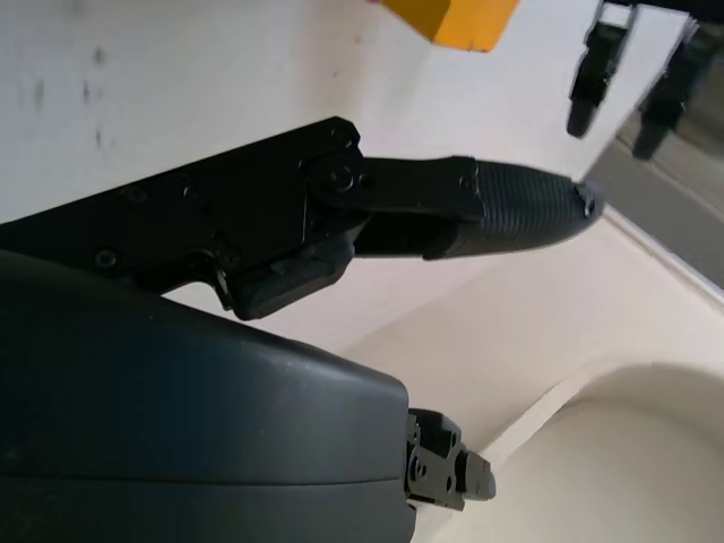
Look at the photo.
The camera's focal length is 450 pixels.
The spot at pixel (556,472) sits 83.3 cm from the camera.
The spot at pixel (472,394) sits 78.8 cm from the camera.
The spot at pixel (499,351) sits 84.6 cm from the camera.
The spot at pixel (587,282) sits 97.4 cm from the camera.
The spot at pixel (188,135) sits 26.1 cm from the camera.
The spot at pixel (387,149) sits 39.2 cm from the camera.
